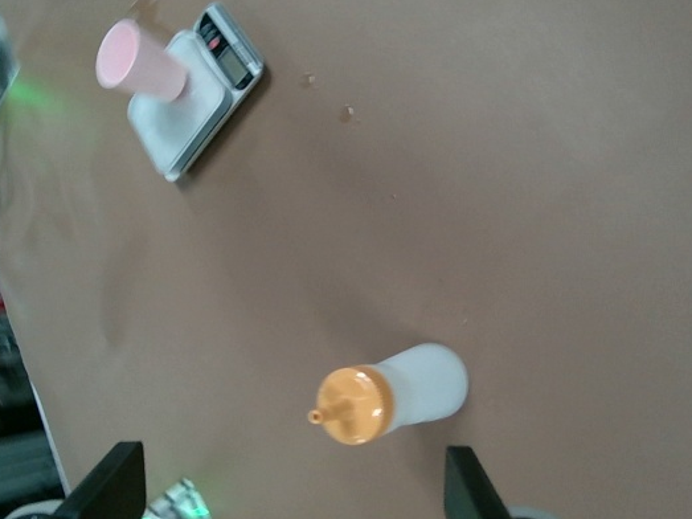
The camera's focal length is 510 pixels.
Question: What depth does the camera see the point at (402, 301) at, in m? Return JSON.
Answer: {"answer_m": 0.511}

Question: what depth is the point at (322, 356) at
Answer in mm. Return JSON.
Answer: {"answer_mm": 555}

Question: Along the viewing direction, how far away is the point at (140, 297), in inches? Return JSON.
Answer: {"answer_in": 28.4}

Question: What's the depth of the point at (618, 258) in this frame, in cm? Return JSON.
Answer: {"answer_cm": 41.5}

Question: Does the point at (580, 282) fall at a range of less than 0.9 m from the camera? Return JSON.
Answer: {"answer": true}

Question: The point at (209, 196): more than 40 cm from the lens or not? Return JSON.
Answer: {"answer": true}

